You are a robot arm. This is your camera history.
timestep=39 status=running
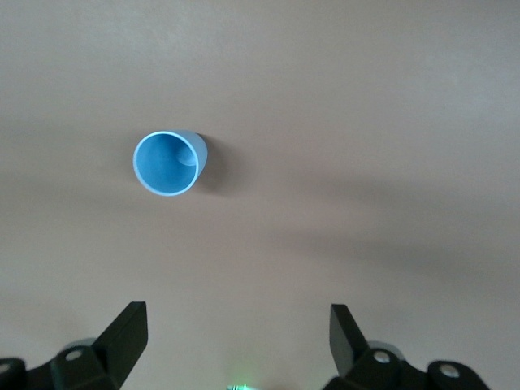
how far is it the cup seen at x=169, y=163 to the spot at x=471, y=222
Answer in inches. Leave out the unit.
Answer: 18
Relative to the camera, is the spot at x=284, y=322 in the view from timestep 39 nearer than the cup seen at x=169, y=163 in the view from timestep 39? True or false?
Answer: False.
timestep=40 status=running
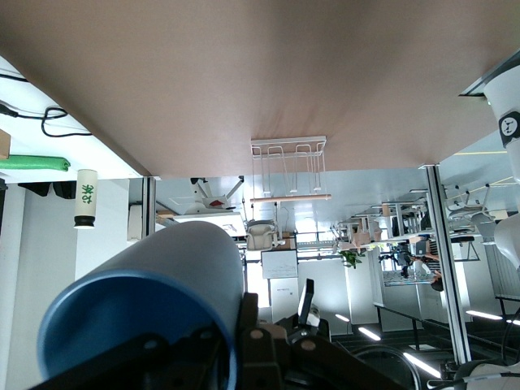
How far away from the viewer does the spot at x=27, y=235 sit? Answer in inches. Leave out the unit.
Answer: 92
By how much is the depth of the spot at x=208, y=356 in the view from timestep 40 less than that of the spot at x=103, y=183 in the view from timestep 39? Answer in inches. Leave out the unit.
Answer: 15
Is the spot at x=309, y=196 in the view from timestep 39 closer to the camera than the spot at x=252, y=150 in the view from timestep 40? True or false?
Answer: True.
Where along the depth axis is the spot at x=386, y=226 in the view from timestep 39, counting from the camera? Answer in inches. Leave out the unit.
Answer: 19
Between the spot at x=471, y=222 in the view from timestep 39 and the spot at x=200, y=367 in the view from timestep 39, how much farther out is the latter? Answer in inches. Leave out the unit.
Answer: 5
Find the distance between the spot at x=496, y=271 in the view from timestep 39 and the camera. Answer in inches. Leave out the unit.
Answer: 20
